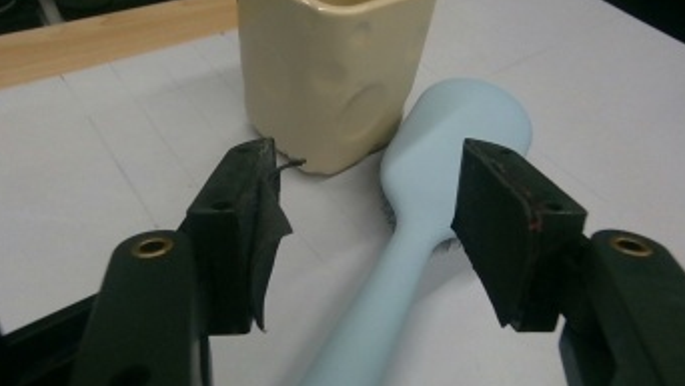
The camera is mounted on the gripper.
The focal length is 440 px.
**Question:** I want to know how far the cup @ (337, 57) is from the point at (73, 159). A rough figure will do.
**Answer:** Approx. 7 inches

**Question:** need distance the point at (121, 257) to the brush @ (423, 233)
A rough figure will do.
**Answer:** Approx. 6 inches

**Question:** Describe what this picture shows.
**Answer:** A light blue brush lies bristles down on a white surface beside a cream-coloured cup, with two dark gripper jaws in the foreground.

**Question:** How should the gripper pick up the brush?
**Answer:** Grip it across the handle.

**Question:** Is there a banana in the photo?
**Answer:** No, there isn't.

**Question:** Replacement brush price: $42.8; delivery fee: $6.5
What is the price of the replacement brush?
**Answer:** $42.8

